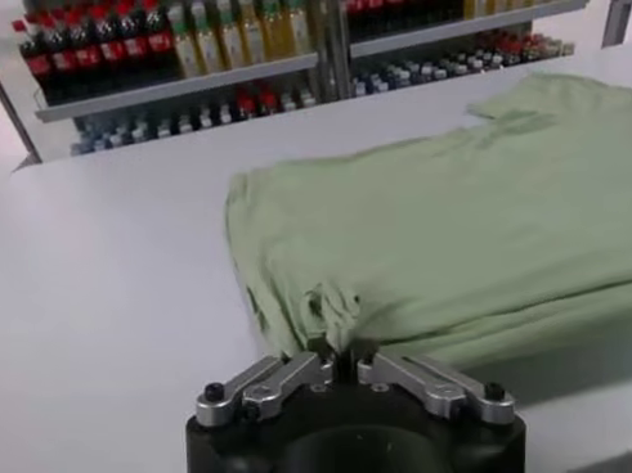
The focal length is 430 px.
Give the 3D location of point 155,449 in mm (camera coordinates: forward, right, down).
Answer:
(229, -89, 117)

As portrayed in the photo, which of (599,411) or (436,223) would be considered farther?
(436,223)

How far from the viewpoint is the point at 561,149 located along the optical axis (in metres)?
0.428

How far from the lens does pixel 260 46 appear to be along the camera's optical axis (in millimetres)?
1351

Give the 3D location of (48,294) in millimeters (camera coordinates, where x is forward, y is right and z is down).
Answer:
(357, -228, 50)

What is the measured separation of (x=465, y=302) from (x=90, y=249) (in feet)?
1.126

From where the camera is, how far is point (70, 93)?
131.1cm

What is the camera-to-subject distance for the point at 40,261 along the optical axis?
0.402m

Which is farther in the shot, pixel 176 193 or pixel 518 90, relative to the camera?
pixel 518 90

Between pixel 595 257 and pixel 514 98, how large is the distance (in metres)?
0.355

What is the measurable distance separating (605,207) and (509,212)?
0.075m

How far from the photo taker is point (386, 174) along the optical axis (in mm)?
427

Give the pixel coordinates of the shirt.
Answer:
(327, 309)

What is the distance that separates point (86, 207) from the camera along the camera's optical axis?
0.485 meters

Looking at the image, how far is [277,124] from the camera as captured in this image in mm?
625

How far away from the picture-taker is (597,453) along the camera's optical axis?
0.204 m

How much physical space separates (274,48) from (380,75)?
0.430m

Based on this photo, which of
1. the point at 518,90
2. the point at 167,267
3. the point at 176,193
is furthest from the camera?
the point at 518,90
